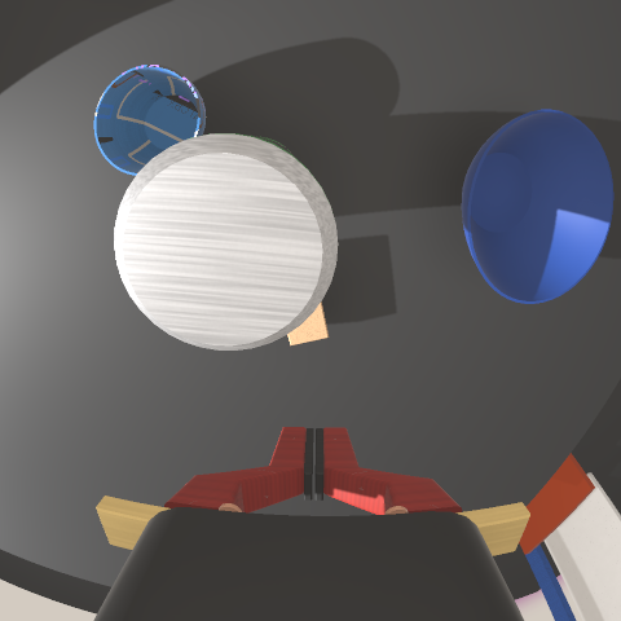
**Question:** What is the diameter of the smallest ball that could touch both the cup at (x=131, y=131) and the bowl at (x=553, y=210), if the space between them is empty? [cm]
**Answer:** About 12.4 cm.

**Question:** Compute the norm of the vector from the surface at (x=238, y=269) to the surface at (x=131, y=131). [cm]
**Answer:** About 14.4 cm.

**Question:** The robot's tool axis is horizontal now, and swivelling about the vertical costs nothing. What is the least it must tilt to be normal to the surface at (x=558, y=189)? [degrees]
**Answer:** About 30°.

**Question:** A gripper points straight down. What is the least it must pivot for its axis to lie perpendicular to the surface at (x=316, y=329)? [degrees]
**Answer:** About 0°.

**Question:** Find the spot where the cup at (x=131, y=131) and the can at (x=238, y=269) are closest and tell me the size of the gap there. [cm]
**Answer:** About 0.7 cm.

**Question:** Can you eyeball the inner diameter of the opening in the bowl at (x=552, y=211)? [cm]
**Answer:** About 10.5 cm.

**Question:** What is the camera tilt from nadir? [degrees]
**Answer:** About 27°.

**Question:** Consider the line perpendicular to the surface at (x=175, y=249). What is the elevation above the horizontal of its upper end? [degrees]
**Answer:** About 90°.

